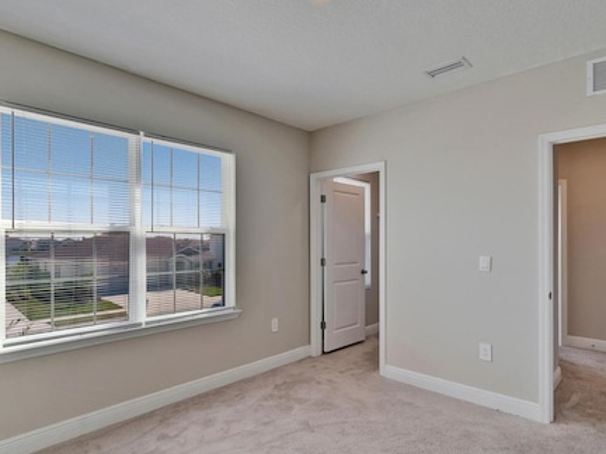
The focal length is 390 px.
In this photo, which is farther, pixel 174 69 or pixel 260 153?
pixel 260 153

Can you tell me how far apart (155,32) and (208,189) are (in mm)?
1352

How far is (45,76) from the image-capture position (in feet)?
8.01

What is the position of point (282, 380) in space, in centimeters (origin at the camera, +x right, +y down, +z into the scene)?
(-20, 143, 357)

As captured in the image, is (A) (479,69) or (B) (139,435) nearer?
(B) (139,435)

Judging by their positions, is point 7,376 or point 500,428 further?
point 500,428

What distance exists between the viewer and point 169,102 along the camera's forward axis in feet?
10.3

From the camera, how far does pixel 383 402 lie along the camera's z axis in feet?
10.2

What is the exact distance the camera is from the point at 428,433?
2.62 m

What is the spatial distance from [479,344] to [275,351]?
1896 mm

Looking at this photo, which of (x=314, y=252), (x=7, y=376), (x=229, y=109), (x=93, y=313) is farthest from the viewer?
(x=314, y=252)

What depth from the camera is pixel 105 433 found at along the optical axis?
251 centimetres

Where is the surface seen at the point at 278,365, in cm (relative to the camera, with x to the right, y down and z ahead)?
(-26, 143, 396)

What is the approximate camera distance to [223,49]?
2.57 meters

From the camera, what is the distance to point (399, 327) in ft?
12.1

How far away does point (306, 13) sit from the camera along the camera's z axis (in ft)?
7.25

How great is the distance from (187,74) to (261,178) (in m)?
1.24

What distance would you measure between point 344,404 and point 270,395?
0.62 meters

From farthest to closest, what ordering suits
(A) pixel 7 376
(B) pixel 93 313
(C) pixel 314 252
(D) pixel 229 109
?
(C) pixel 314 252 → (D) pixel 229 109 → (B) pixel 93 313 → (A) pixel 7 376

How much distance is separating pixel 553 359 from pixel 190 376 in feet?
9.37

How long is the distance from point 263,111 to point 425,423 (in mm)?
2976

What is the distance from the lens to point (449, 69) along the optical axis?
117 inches

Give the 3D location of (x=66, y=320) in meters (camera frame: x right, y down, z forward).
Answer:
(-1.58, 0.62, 2.48)
